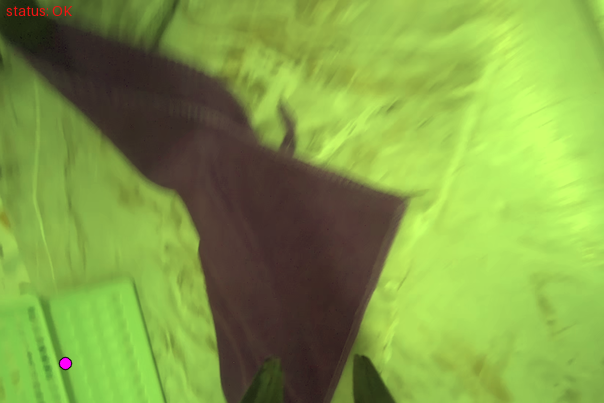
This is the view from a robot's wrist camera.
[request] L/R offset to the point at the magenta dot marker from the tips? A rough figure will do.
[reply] Probably 23 cm left.
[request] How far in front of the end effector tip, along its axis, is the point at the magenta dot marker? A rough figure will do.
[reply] Still 8 cm.
